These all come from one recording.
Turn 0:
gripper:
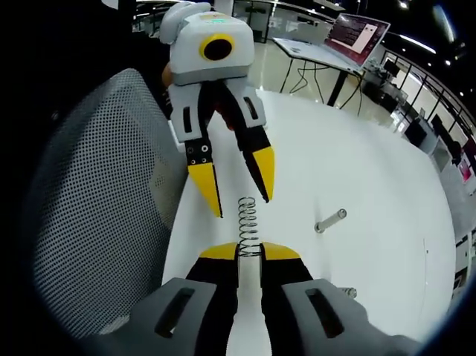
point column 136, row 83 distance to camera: 5 inches
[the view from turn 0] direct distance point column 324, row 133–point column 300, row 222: 9 inches
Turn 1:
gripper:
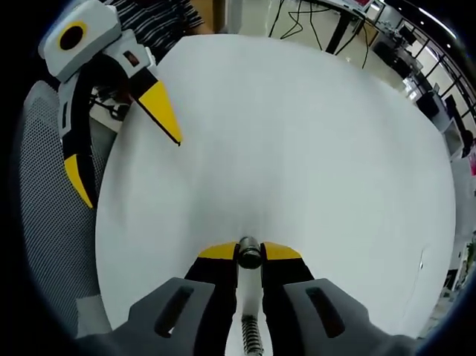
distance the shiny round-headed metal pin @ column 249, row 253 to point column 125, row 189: 6 inches
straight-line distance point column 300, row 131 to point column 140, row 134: 8 inches
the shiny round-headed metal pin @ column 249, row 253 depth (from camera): 4 inches
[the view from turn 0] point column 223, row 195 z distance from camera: 9 inches
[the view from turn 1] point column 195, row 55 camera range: 9 inches
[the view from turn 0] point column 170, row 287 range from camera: 2 inches
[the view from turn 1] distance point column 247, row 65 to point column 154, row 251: 11 inches
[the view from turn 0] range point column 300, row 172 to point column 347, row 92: 144 inches
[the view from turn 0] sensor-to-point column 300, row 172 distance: 10 inches
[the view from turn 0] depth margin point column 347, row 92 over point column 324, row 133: 88 inches
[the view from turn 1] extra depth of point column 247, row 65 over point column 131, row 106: 1 inch
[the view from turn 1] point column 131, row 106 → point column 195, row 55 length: 6 inches
